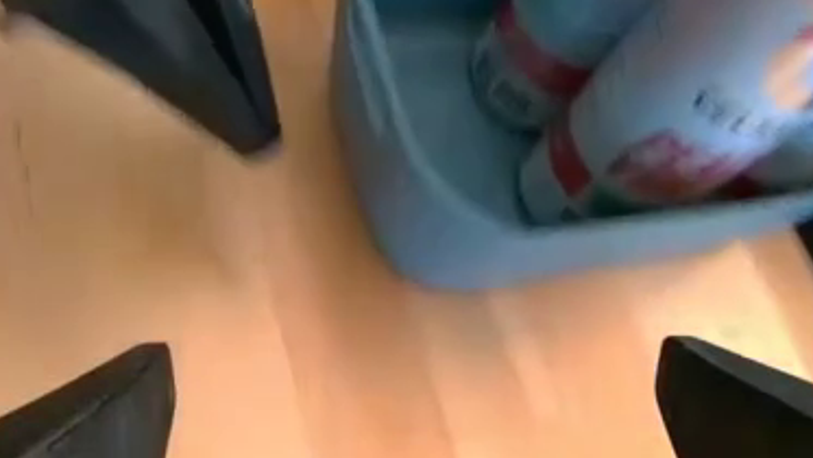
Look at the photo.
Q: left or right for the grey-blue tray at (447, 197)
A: To center on the grey-blue tray at (447, 197), the arm must translate right.
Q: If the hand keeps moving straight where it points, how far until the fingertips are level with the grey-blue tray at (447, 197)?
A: Ignoring sideways offset, the grey-blue tray at (447, 197) is ahead of the fingertips along the gripper's pointing direction by 101 millimeters.
